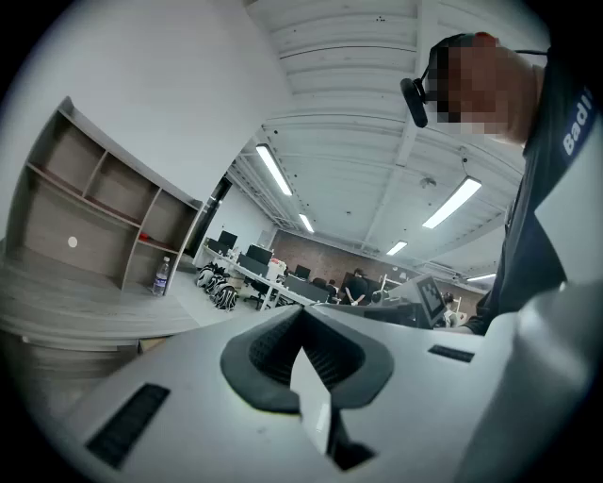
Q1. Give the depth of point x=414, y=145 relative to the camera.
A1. 1210 millimeters.

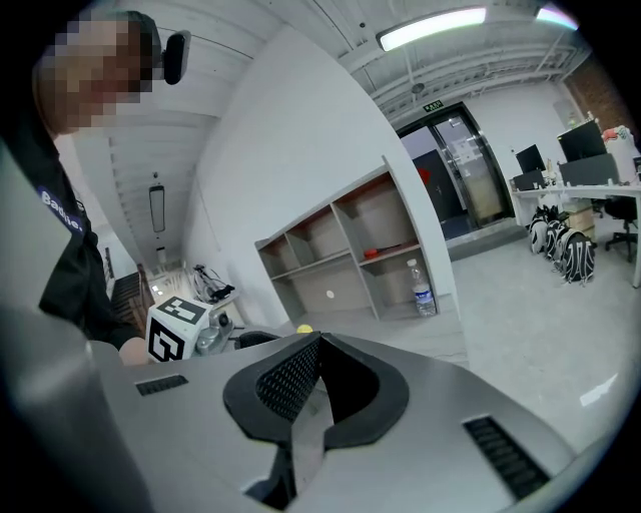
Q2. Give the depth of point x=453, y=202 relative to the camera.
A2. 2598 millimeters.

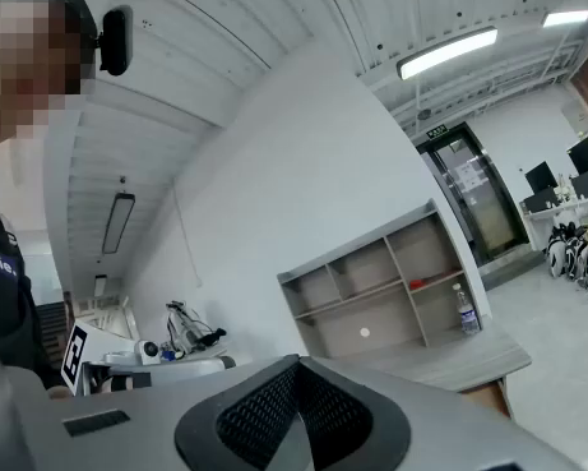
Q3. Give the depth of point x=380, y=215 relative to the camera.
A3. 915 millimeters.

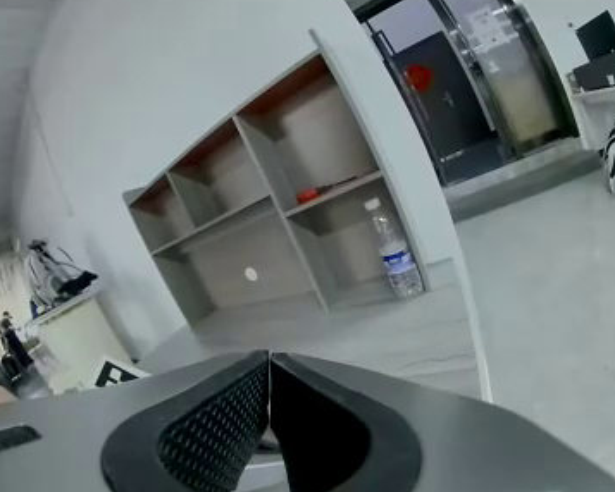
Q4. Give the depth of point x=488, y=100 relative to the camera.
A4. 2409 millimeters.

